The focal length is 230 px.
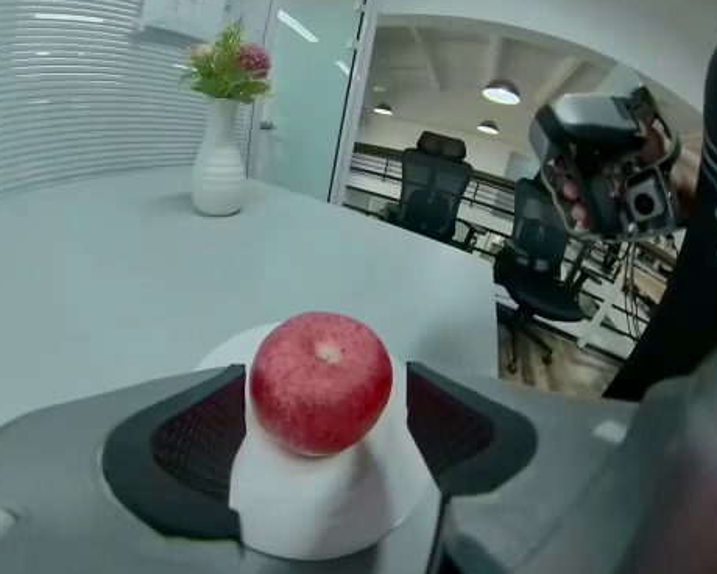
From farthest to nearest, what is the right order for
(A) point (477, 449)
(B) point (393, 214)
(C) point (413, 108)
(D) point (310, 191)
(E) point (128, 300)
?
(C) point (413, 108), (D) point (310, 191), (B) point (393, 214), (E) point (128, 300), (A) point (477, 449)

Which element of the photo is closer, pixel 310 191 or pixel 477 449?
pixel 477 449

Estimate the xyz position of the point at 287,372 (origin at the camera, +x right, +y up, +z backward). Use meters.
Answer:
(-0.025, -0.032, -0.083)

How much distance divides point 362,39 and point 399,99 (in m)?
3.210

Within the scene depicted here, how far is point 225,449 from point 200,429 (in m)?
0.020

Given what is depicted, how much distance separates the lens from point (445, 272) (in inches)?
14.81

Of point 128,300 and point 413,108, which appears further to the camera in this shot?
point 413,108

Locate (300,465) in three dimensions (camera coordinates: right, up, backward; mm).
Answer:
(-28, -93, -107)

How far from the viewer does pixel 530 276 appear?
127.2 cm

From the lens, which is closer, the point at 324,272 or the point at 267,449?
the point at 267,449

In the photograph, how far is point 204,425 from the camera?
59 millimetres

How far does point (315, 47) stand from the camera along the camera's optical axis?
1211 mm

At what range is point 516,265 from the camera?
4.179 feet

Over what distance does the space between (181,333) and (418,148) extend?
1787 millimetres

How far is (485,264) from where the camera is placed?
46.0 cm

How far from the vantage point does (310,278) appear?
0.902 feet

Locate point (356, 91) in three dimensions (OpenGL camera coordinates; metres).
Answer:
(0.008, 1.523, -1.465)

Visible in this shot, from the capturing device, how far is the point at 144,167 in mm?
560

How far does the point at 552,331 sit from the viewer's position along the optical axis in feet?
5.155

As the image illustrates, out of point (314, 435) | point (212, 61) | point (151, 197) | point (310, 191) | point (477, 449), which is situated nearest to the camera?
point (477, 449)

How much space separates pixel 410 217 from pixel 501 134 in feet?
13.240

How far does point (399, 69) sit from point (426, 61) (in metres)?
0.571

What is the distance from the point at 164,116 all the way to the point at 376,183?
1.816 meters
